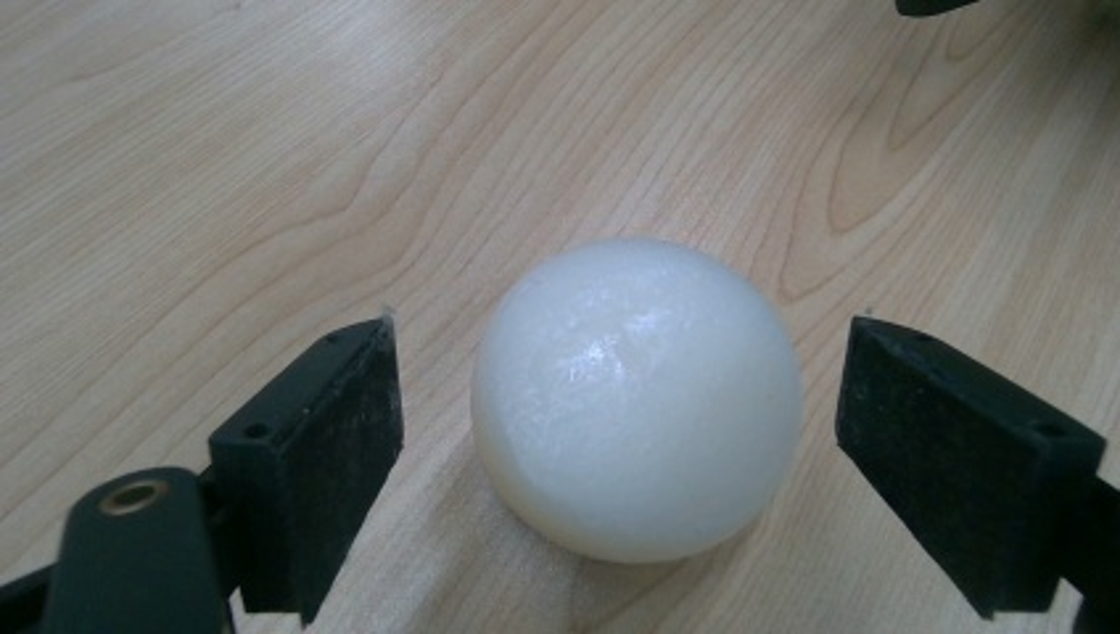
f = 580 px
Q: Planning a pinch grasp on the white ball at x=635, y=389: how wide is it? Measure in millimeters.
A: About 62 mm across.
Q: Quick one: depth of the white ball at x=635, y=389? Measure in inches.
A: Somewhere near 4 in.
